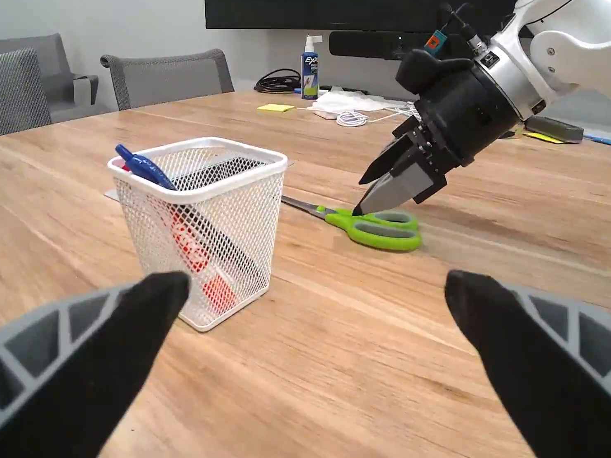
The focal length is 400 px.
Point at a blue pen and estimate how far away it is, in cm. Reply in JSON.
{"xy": [138, 163], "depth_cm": 23.8}
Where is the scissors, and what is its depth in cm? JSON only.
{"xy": [387, 229], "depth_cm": 39.2}
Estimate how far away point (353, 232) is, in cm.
39.6
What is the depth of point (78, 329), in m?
0.07
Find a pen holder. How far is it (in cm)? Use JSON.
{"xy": [208, 229], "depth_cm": 23.9}
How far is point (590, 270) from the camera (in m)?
0.35
